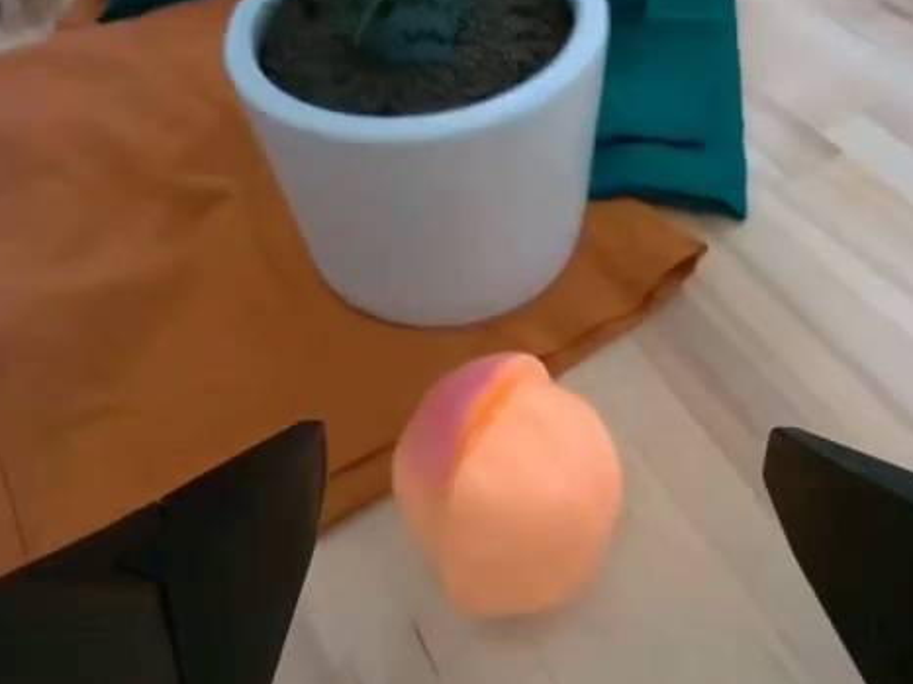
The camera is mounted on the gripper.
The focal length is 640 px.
Taking x to grow rightward, would the offset dx = x_centre - x_object for the orange cloth at pixel column 55, row 340 be negative or positive?
A) negative
B) positive
B)
Which side of the image centre has room free of the orange cloth at pixel column 55, row 340, right or left?
A) left
B) right
B)
